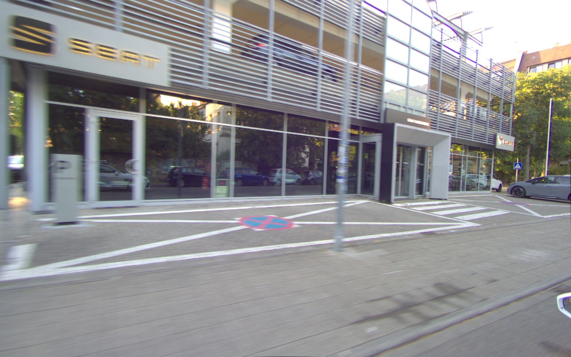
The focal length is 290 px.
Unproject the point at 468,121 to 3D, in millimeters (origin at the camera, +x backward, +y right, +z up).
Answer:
(-18056, 11144, 3484)

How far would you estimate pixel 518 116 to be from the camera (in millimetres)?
22745

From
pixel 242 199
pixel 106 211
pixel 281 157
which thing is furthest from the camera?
pixel 281 157

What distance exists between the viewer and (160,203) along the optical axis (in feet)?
27.4

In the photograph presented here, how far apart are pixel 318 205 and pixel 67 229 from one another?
6787 millimetres

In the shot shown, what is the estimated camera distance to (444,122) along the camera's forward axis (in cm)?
1661

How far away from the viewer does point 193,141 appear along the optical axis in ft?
81.6

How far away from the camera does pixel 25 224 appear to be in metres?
5.51

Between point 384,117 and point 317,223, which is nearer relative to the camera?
point 317,223

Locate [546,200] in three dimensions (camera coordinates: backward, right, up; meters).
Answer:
(-16.38, 14.49, -1.08)

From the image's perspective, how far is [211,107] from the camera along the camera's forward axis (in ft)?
30.1

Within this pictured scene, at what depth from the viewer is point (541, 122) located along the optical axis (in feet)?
78.7

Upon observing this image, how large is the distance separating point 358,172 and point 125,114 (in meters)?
9.50

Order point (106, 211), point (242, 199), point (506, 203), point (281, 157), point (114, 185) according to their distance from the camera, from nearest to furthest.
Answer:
point (106, 211), point (114, 185), point (242, 199), point (281, 157), point (506, 203)

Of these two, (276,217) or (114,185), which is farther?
(114,185)

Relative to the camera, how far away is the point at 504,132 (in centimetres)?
2251

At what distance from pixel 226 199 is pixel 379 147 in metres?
6.58

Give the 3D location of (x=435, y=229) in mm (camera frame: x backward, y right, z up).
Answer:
(-7753, 3915, -1234)

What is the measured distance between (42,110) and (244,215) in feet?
17.2

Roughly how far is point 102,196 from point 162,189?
1.47 meters

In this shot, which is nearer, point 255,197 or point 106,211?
point 106,211

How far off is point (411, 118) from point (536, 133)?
19.0 meters

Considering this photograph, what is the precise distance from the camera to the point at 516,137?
26.1 m
